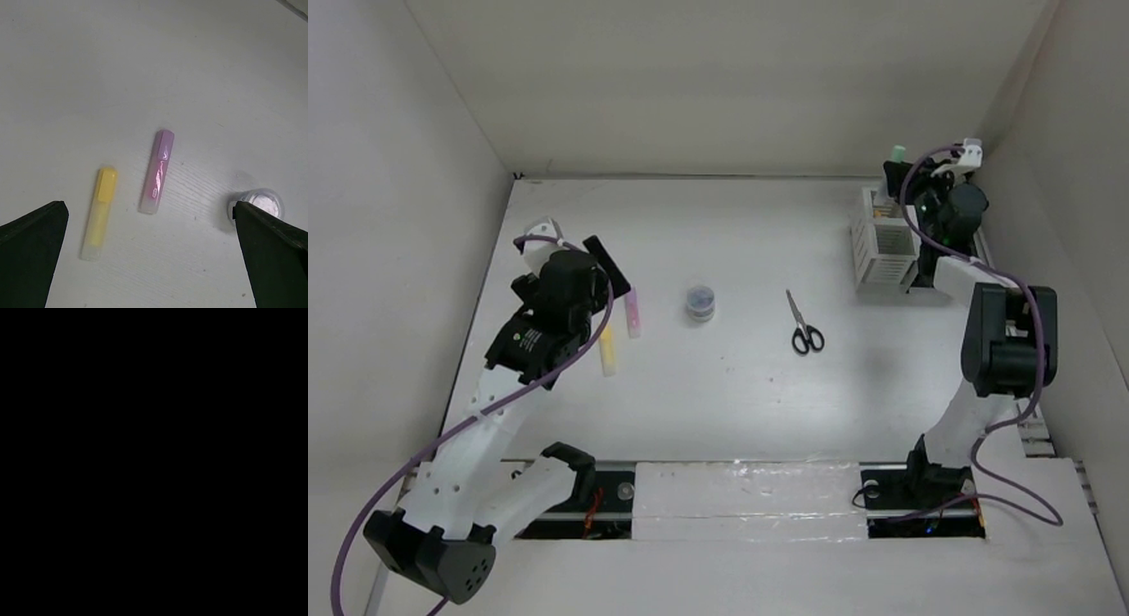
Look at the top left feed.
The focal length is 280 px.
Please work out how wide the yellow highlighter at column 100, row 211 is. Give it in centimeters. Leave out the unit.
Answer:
2.3
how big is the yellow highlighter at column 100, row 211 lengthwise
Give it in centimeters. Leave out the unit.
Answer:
11.8
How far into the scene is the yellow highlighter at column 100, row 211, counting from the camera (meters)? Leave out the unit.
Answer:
0.354
